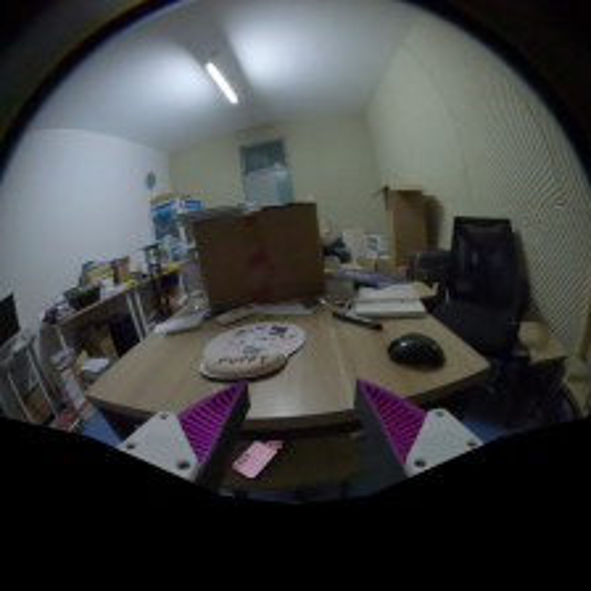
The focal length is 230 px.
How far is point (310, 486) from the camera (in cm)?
38.9
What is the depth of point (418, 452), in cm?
6.2
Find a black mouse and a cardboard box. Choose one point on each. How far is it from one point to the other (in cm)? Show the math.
Black mouse: pixel (410, 349), depth ~ 33.4 cm
Cardboard box: pixel (267, 254), depth ~ 74.7 cm
Gap in the image plane ~ 35.4 cm
Depth gap = 74.7 - 33.4 = 41.3 cm
Straight-line distance = sqrt(gap in the image plane**2 + depth gap**2) = sqrt(35.4**2 + 41.3**2) = 54.4 cm
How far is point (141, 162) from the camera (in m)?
2.82
